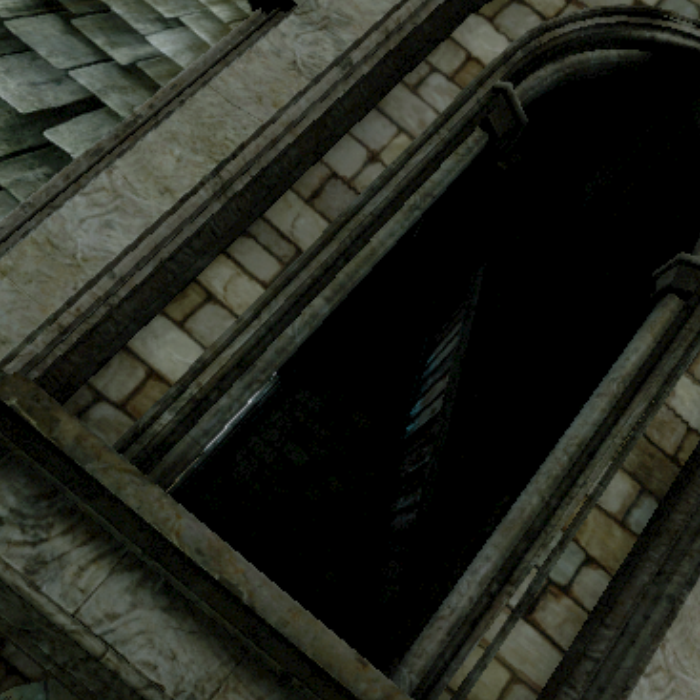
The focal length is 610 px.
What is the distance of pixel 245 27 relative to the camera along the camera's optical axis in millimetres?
4101

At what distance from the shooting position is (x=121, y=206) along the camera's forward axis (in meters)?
3.20

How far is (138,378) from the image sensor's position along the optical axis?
3.13m

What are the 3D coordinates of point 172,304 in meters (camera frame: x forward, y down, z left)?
(3.30, -0.21, 0.93)

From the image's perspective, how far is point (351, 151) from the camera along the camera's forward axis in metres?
3.83

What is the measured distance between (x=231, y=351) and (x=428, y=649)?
1901 millimetres

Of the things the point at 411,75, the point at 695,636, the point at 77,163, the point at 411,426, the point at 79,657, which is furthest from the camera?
the point at 411,426

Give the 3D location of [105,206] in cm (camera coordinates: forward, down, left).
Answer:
(319, -67, 120)

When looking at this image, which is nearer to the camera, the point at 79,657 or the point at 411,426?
the point at 79,657

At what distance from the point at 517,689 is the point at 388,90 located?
351 centimetres

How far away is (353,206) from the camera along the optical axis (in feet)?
12.0

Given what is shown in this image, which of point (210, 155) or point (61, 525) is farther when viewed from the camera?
point (210, 155)

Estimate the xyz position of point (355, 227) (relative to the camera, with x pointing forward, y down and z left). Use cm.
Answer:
(369, -67, -4)

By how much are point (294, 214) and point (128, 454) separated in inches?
63.7

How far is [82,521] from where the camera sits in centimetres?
281

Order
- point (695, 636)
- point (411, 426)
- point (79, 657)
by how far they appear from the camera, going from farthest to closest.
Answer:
point (411, 426) → point (695, 636) → point (79, 657)

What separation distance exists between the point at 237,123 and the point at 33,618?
2.69m

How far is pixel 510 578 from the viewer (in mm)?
3140

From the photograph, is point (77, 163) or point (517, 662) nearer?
point (517, 662)

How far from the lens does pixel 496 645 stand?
2.92 metres

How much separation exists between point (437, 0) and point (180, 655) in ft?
13.4

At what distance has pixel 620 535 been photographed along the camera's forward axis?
10.7 feet

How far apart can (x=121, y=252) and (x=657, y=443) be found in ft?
10.2
